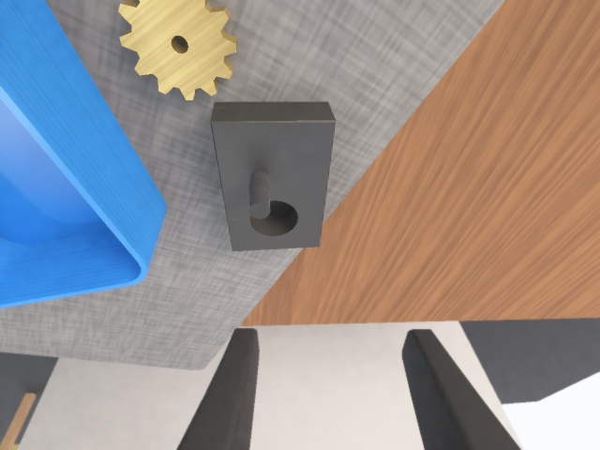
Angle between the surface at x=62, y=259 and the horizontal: 90°
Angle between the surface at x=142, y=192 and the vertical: 0°
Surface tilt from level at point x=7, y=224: 0°
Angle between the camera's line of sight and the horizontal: 45°
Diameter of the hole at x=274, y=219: 1 in
